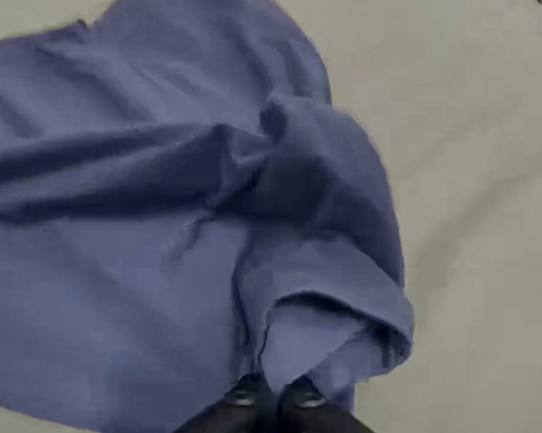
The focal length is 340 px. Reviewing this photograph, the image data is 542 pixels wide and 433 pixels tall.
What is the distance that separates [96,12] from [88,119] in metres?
0.224

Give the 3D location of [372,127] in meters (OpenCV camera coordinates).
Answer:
(0.067, -0.059, 0.215)

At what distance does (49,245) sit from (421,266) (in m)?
0.183

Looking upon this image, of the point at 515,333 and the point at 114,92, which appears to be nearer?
the point at 515,333

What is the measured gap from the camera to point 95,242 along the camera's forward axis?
14.3cm

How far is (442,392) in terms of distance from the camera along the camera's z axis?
12.6 cm

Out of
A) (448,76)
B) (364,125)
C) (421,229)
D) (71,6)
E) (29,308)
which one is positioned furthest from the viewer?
(71,6)

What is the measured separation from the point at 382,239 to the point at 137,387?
4.37 inches

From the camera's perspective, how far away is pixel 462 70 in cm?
27.6

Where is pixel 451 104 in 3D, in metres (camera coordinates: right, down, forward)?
(0.144, -0.091, 0.241)

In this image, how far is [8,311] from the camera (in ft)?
0.393

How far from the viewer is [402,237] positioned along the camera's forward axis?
0.170m

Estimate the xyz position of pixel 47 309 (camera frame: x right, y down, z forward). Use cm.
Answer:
(-9.6, 3.9, 12.3)

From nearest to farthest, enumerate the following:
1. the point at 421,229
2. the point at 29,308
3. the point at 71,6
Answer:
1. the point at 29,308
2. the point at 421,229
3. the point at 71,6

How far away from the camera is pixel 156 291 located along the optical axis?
132mm

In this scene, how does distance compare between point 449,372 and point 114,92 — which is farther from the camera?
point 114,92

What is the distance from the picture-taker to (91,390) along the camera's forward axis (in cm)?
11.0

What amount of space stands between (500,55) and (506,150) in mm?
192

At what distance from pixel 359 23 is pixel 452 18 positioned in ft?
0.530

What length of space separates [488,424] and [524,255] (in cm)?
10.3

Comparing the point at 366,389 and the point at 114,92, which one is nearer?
the point at 366,389

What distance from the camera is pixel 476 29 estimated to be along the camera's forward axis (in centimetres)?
34.6

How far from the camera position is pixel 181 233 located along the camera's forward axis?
0.148m
